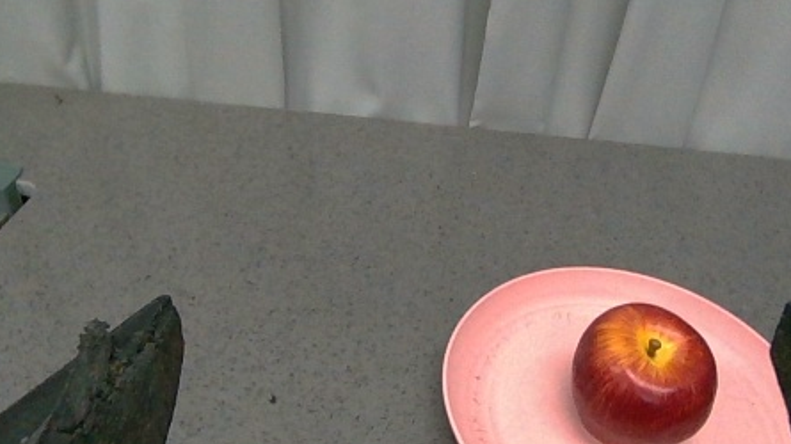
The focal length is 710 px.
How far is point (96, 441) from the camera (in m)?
0.076
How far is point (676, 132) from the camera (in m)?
0.732
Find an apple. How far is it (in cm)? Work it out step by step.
Pixel: (646, 379)
Edge pixels: (573, 379), (717, 379)
Span in pixels = 717 - 573 = 144 px
Physical span ~ 7.7 cm
Depth = focal length * physical span / span in pixels = 710 * 7.7 / 144 = 38.0 cm
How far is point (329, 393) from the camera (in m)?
0.445
